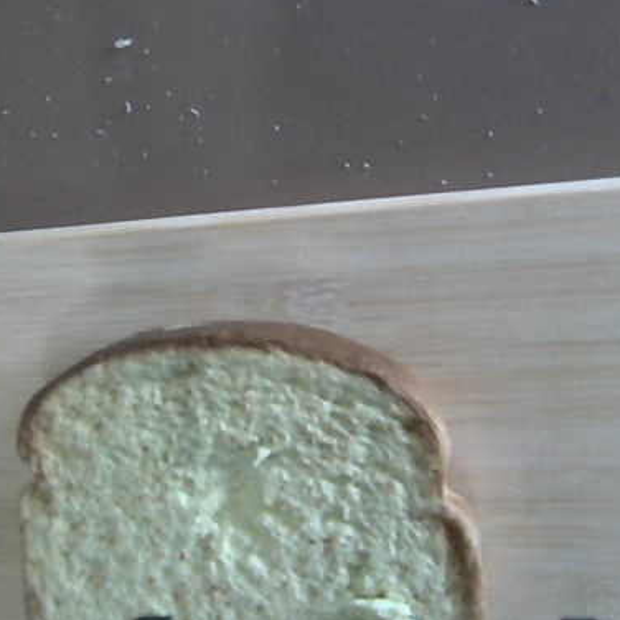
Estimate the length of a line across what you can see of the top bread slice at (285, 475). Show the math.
Actual size ≈ 9.9 cm
Edge pixels: (35, 475), (444, 475)
Apparent size = 444 - 35 = 409 px
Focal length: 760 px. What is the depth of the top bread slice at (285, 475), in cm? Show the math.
Distance from the camera = focal length × actual size / apparent size = 760 × 9.9 / 409 = 18.4 cm
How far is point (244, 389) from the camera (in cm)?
17.3
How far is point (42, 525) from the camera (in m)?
0.189
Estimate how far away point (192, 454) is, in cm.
17.8
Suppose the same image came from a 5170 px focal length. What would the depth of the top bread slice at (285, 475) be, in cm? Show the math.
Distance from the camera = focal length × actual size / apparent size = 5170 × 9.9 / 409 = 125.1 cm
